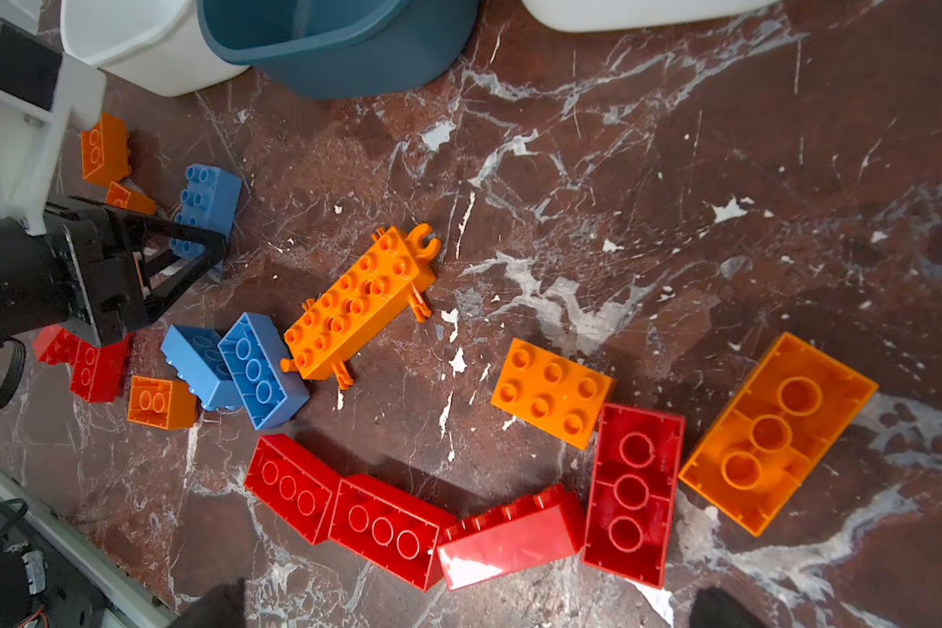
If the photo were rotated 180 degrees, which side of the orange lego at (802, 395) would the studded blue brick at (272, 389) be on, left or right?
right
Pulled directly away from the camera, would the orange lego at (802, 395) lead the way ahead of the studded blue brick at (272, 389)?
no
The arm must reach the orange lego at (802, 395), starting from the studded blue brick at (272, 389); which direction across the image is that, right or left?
right
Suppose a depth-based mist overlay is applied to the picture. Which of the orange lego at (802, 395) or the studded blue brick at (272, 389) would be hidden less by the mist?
the orange lego
